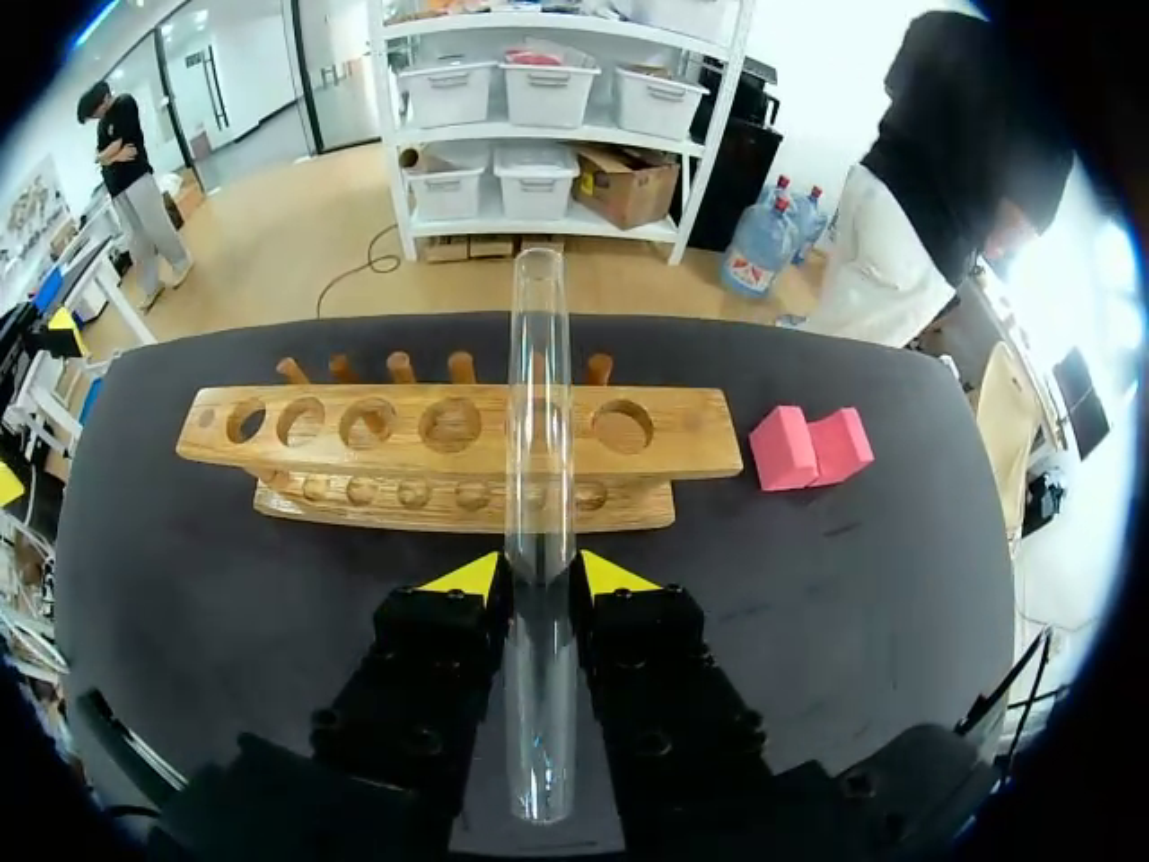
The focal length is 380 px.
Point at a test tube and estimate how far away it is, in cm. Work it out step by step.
Position in the image: (541, 665)
Edges: (505, 536), (573, 536)
Apparent size = 573 − 505 = 68 px
Real size ≈ 1.8 cm
Depth = focal length × real size / apparent size = 380 × 1.8 / 68 = 10.1 cm
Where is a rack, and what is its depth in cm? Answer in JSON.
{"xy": [580, 223], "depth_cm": 134.5}
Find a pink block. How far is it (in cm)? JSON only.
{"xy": [780, 440], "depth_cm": 19.7}
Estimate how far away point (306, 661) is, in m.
0.14
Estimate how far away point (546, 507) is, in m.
0.10
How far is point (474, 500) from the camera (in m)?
0.18
